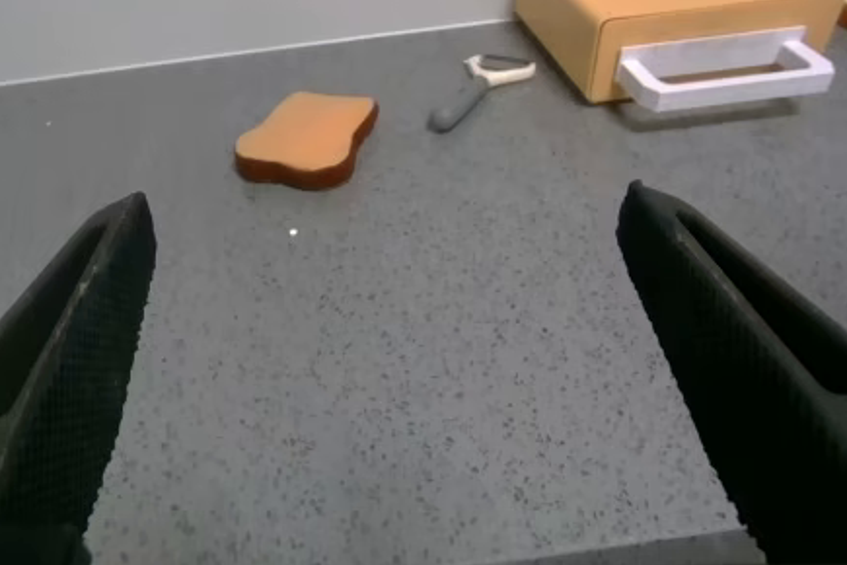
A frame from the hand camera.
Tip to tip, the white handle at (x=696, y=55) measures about 151 millimetres.
